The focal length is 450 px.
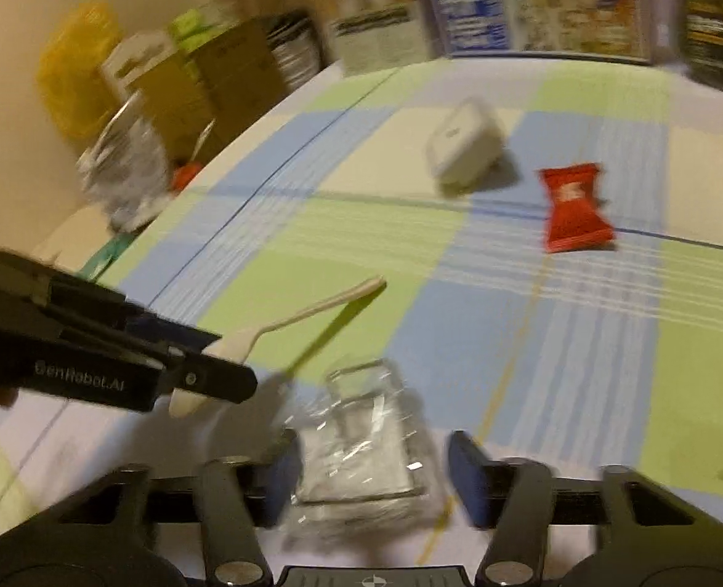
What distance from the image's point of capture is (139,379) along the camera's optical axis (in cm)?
14.6

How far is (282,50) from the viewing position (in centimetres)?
137.9

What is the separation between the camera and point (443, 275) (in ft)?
0.946

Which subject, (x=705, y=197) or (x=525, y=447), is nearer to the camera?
(x=525, y=447)

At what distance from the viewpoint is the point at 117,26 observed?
4.076 ft

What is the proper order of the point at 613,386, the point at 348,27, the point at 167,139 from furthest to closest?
the point at 167,139 → the point at 348,27 → the point at 613,386

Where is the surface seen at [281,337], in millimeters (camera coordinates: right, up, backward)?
(-51, -27, -288)

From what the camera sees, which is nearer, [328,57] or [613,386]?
[613,386]

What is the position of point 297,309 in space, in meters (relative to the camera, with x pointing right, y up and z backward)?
(-0.042, -0.011, -0.303)

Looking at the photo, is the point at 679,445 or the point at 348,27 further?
the point at 348,27

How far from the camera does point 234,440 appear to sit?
0.238 m

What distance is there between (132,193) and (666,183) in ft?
3.841

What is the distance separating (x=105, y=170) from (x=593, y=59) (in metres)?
1.113

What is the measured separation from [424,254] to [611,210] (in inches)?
5.48

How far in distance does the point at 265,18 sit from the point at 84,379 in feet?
5.386

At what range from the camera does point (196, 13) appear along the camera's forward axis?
3.943ft

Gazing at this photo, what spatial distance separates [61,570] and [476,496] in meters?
0.086

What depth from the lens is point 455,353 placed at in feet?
0.793

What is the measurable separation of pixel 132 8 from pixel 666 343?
2029 mm

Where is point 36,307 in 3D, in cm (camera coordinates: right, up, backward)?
(-12.7, -0.3, -14.8)

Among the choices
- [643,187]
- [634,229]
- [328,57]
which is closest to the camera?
[634,229]

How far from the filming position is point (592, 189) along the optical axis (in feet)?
0.919

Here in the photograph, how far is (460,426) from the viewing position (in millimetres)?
209
